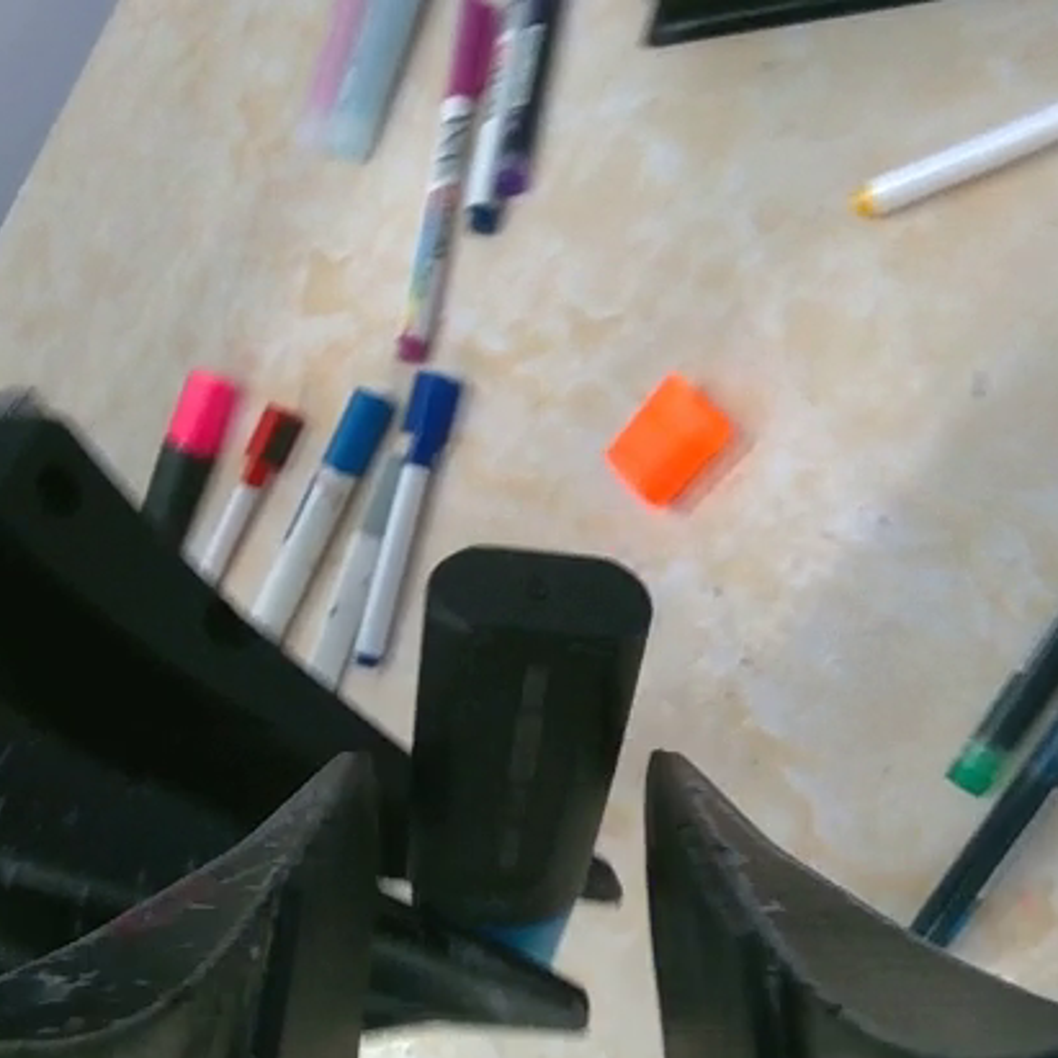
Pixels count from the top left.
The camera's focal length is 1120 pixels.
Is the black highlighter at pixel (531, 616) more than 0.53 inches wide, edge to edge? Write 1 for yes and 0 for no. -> 1
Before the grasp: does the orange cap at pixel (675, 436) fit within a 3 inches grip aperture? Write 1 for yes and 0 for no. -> 1
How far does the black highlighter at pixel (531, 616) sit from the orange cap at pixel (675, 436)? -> ~7.7 inches.
